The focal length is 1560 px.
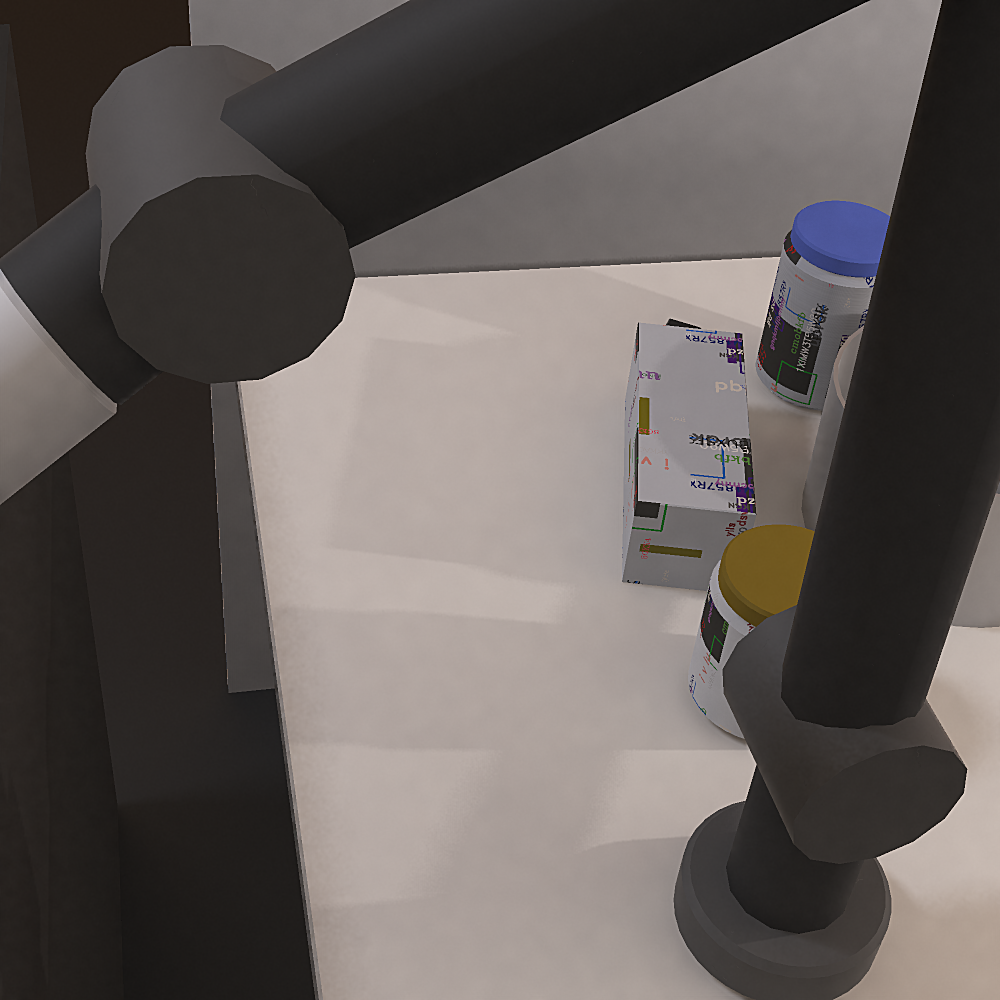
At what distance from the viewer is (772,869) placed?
77.2 centimetres

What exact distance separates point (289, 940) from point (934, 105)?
4.099 feet

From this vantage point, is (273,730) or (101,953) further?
(273,730)

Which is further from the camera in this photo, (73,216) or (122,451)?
(122,451)

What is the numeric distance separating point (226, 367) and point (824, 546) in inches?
10.21

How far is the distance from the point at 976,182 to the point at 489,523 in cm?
58.7

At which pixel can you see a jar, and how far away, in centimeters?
[819, 297], 111.3 centimeters

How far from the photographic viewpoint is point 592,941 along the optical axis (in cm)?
82.4

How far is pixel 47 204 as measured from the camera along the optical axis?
99.63 inches

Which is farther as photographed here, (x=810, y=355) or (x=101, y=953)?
(x=101, y=953)

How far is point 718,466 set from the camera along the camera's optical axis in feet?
3.315

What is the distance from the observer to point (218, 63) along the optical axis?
55.5 cm

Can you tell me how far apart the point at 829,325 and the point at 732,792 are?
0.382 meters

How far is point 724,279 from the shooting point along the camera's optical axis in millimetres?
1306

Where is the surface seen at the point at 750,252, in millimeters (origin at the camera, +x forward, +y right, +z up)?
(1524, 245, 242)

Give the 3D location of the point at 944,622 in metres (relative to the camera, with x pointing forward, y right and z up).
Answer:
(0.654, 0.186, -0.051)

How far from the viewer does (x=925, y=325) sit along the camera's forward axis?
55.0 centimetres

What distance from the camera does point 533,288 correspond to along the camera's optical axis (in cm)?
127.4
